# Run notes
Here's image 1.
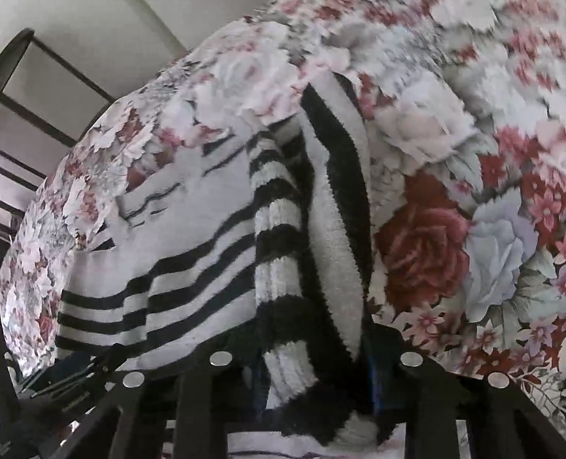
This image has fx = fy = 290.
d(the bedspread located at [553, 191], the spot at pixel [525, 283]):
54 mm
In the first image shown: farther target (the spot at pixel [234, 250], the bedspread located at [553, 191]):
the spot at pixel [234, 250]
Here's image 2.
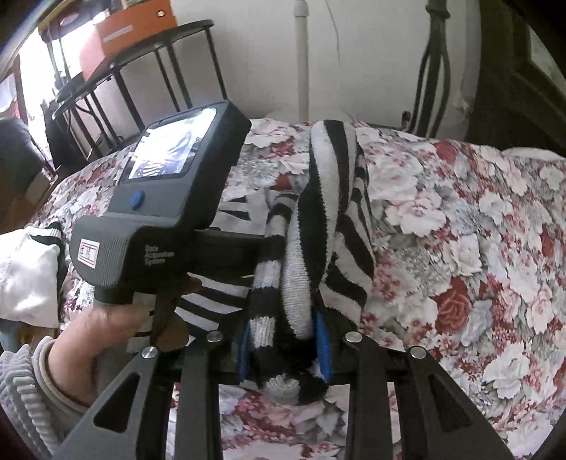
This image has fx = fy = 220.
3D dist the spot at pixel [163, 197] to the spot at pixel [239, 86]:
774 mm
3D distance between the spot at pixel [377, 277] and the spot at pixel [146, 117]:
1096 mm
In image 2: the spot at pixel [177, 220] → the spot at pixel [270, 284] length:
50 mm
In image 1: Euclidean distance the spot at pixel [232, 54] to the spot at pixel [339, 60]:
105 mm
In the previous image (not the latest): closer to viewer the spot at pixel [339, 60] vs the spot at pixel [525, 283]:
the spot at pixel [525, 283]
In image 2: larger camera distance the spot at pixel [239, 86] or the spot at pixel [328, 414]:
the spot at pixel [239, 86]
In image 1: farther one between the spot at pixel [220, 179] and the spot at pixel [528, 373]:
the spot at pixel [220, 179]
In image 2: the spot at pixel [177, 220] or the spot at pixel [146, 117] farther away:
the spot at pixel [146, 117]
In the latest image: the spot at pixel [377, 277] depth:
251 mm
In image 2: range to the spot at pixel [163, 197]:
89 mm
